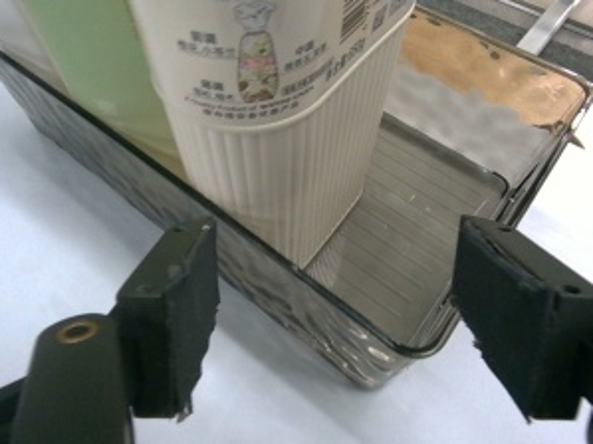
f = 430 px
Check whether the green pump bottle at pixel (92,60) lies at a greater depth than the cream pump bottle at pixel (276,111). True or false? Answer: True.
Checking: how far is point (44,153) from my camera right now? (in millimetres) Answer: 257 millimetres.
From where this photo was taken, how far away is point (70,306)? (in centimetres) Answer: 21.0 centimetres.
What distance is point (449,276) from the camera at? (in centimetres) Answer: 22.2 centimetres.
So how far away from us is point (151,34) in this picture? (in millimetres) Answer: 98 millimetres.
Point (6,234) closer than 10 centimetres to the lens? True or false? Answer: False.
